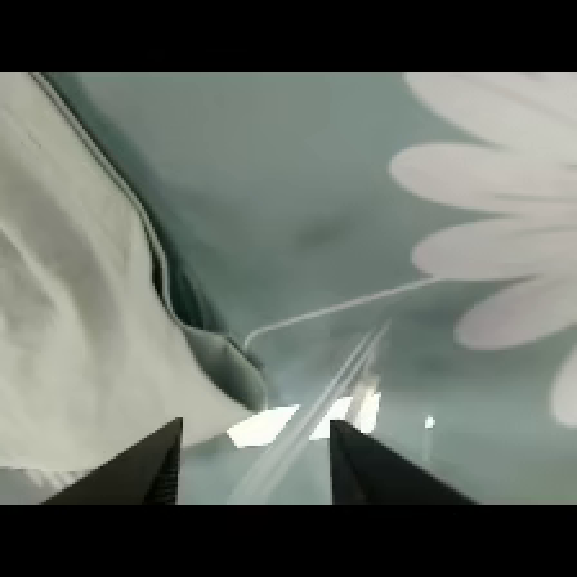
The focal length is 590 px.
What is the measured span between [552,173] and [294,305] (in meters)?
0.083

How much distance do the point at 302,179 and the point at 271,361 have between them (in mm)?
71

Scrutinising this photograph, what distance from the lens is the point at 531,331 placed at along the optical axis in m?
0.152

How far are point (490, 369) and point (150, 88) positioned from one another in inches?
4.96

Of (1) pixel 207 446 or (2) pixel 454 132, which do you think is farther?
(1) pixel 207 446

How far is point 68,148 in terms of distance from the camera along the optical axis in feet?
0.642

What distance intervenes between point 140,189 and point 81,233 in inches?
1.24

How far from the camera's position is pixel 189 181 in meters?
0.184

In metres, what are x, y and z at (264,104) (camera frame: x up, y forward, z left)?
(0.057, 0.157, -0.004)

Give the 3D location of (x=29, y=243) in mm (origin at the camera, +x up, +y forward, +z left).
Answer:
(29, 219, 82)

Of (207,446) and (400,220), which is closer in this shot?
(400,220)

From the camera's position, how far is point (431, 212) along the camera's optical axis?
0.488 ft

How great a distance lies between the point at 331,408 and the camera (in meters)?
0.206

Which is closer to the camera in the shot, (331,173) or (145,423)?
(331,173)

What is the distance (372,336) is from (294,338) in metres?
0.028

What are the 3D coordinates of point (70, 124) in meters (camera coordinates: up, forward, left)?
(0.063, 0.191, 0.058)

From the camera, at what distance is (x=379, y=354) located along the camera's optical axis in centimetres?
18.3

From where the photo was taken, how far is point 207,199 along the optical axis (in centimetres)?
18.4

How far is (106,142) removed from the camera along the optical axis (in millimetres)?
192

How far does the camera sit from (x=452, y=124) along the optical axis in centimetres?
13.5

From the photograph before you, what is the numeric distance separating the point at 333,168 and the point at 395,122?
0.021 metres
